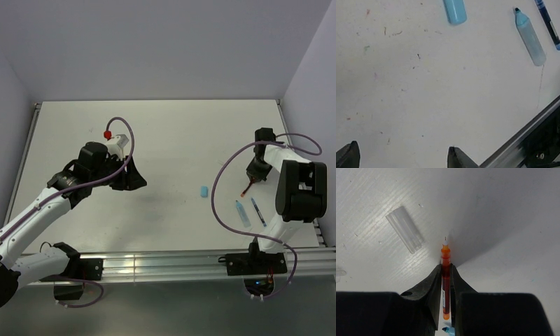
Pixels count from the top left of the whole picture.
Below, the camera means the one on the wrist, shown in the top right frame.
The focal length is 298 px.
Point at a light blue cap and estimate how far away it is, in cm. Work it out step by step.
Pixel: (454, 6)
Edges: (444, 8), (464, 4)
Apparent size = √((464 - 444)² + (8 - 4)²) = 20 px
Physical size ≈ 2.5 cm
Depth = focal length × physical size / apparent size = 298 × 2.5 / 20 = 37.2 cm
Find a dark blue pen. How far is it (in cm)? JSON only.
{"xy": [545, 17], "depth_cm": 49.1}
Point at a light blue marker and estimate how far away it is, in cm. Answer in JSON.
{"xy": [530, 36], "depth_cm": 46.0}
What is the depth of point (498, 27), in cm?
43.6
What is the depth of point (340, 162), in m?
0.115
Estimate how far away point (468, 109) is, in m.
0.413
